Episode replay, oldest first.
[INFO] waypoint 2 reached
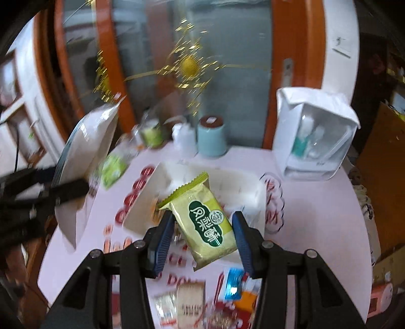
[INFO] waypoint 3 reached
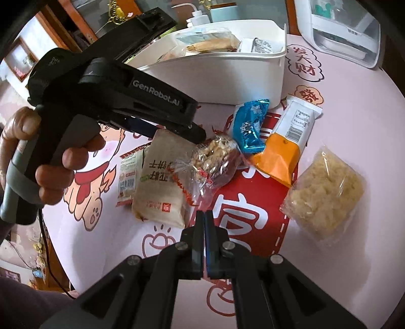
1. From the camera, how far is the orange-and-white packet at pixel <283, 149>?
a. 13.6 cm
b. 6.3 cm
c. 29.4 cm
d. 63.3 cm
a
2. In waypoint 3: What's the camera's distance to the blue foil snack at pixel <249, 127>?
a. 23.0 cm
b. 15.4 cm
b
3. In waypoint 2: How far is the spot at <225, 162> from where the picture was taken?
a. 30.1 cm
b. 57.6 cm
b
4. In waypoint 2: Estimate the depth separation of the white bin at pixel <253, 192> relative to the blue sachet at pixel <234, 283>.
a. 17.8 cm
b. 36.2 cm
a
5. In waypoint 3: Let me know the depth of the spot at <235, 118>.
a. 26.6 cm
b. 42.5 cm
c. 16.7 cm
c
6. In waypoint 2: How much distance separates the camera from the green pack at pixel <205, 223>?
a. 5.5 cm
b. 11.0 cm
b
